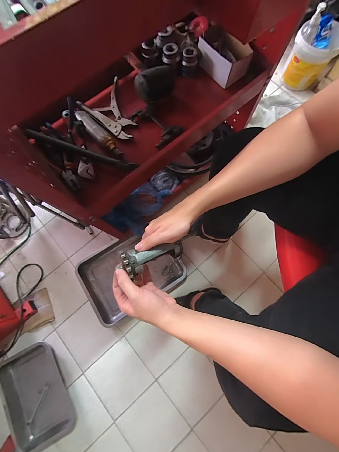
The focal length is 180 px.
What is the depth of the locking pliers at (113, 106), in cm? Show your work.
Opposite edges: (77, 103), (132, 138)
True span across the view ≈ 18.9 cm
Apparent span = √((132 - 77)² + (138 - 103)²) = 65 px
Distance from the camera = focal length · true span / apparent span = 180 · 18.9 / 65 = 52.3 cm
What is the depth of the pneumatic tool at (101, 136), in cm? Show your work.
Opposite edges: (75, 111), (121, 154)
True span across the view ≈ 17.7 cm
Apparent span = √((121 - 75)² + (154 - 111)²) = 63 px
Distance from the camera = focal length · true span / apparent span = 180 · 17.7 / 63 = 50.6 cm
